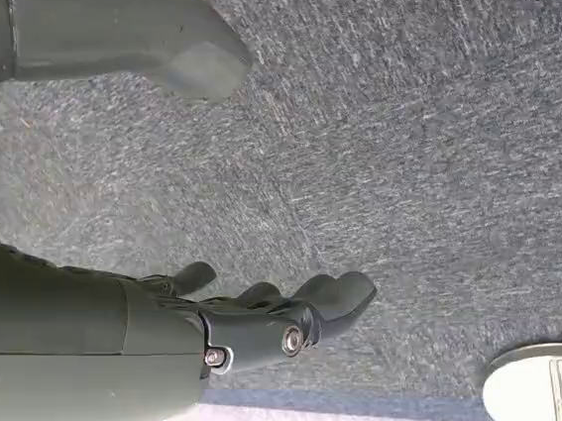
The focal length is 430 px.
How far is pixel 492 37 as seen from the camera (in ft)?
1.870

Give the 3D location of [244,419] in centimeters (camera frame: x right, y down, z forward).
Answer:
(-12.6, 71.2, 143.5)

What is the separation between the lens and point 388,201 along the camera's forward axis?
0.764 m

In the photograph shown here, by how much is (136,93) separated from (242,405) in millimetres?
1049

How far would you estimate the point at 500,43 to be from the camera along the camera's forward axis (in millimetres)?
571

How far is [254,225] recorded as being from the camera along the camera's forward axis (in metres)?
0.911

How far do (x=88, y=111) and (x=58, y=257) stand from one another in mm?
612

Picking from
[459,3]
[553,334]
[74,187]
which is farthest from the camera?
[74,187]

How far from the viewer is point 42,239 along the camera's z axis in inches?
50.48

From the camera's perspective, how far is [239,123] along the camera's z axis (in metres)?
0.780

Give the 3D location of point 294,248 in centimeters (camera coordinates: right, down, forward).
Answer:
(2.7, 8.0, 90.7)

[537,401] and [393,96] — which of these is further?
[537,401]

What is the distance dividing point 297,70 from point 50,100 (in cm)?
58.8

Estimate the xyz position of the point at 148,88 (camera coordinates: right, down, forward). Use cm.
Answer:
(-25.5, -23.3, 80.9)

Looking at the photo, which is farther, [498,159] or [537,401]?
[537,401]

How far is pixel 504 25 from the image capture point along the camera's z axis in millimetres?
558

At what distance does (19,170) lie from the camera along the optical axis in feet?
3.670

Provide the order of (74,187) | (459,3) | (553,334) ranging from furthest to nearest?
(74,187) → (553,334) → (459,3)

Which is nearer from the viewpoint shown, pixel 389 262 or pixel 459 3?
pixel 459 3

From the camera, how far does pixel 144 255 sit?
1123mm

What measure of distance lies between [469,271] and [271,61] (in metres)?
0.505

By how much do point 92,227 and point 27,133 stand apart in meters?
0.289

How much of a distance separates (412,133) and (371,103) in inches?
3.12
